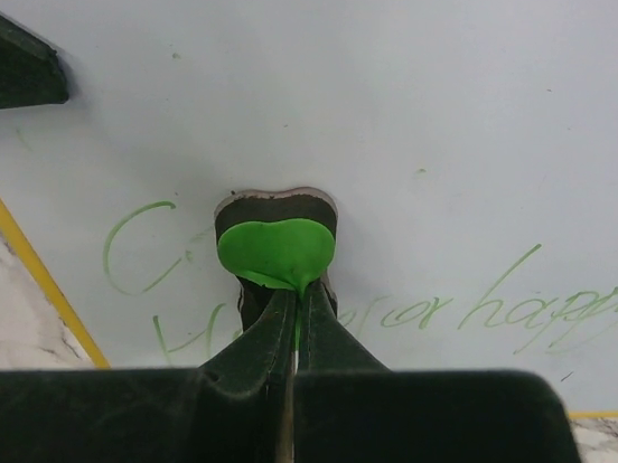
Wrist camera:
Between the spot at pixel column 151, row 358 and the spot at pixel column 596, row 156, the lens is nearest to the spot at pixel column 596, row 156.
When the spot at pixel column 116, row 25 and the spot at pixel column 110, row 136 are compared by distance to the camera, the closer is the spot at pixel column 116, row 25.
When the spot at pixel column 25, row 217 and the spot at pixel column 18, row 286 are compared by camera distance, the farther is the spot at pixel column 18, row 286.
